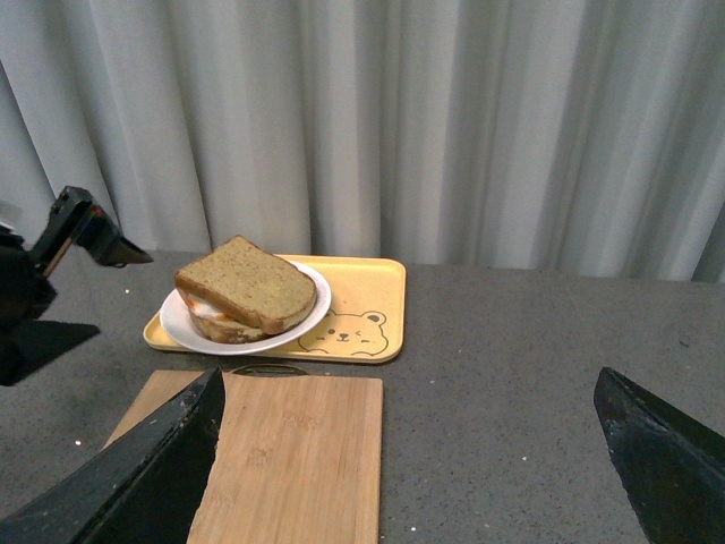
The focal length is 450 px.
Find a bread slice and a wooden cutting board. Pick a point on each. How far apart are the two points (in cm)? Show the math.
Bread slice: at (261, 289), depth ~ 52.2 cm
Wooden cutting board: at (296, 470), depth ~ 37.0 cm
Difference in the image plane ~ 15.8 cm
Depth difference = 52.2 - 37.0 = 15.2 cm
Total distance = sqrt(difference in the image plane**2 + depth difference**2) = sqrt(15.8**2 + 15.2**2) = 21.9 cm
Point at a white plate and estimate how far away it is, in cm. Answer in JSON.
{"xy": [175, 317], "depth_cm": 53.9}
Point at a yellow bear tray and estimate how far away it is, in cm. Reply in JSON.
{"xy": [360, 329], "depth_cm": 55.8}
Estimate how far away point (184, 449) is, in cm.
8.1
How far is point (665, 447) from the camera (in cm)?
7.9
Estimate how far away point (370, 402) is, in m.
0.42
